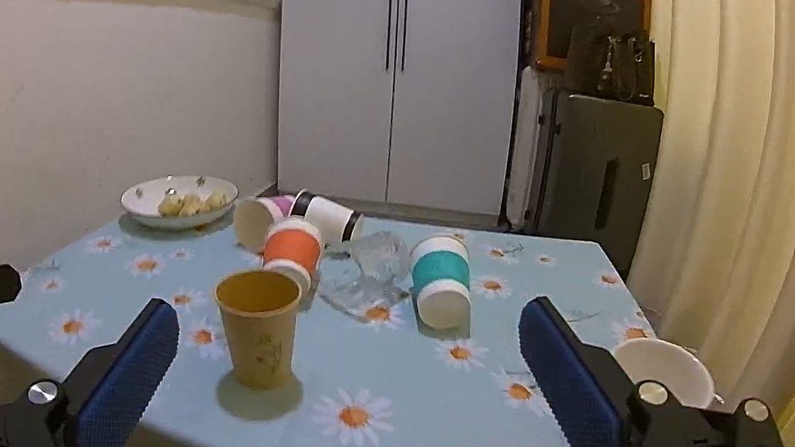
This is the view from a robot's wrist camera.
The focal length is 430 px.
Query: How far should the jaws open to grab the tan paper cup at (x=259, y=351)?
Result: It's about 2.2 in across.
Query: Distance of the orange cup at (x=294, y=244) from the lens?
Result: It's about 19.1 in away.
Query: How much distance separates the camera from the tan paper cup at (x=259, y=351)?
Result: It's 12.6 in away.
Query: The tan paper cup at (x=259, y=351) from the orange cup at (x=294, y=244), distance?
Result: Straight line: 7.0 in.
